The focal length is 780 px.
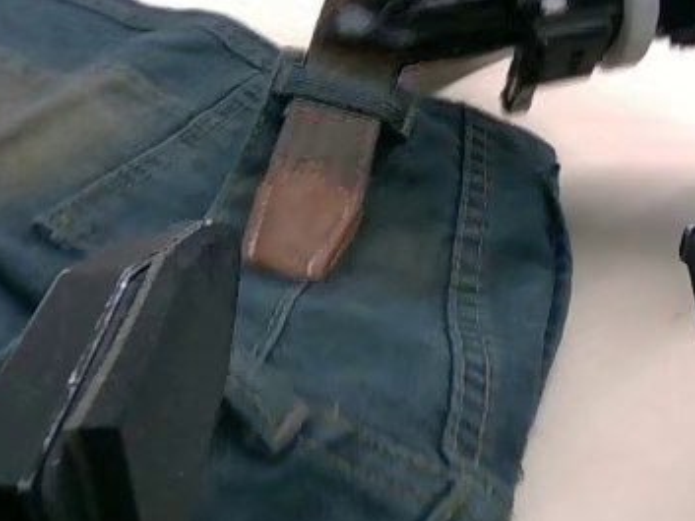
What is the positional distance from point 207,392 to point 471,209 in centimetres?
21.5

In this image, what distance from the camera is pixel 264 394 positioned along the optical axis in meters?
0.198

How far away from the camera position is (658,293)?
0.978ft

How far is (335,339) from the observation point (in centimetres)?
22.5

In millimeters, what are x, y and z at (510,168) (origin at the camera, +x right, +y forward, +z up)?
(66, 309, 37)

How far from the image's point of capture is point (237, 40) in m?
0.371

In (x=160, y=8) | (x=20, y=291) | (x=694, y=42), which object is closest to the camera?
(x=20, y=291)

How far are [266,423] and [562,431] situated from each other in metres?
0.099

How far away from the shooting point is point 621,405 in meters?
0.250

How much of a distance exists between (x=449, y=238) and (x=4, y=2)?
0.237m

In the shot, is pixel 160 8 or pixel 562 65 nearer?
pixel 562 65

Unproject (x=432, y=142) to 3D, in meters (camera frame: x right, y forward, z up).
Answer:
(0.034, 0.311, 0.048)

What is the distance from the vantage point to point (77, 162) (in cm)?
27.7

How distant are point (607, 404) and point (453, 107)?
14.4cm

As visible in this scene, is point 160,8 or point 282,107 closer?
point 282,107

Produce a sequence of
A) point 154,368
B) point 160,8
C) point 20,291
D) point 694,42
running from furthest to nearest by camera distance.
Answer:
point 160,8 > point 694,42 > point 20,291 > point 154,368

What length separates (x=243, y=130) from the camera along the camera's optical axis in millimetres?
317

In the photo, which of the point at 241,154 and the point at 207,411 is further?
the point at 241,154

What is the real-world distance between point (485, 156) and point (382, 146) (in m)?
0.046

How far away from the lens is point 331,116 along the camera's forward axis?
0.272 meters

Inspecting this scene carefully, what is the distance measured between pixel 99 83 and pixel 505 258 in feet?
0.576

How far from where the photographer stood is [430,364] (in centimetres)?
22.3

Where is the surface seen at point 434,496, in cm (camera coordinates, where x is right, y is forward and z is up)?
(2.1, 18.8, -5.6)
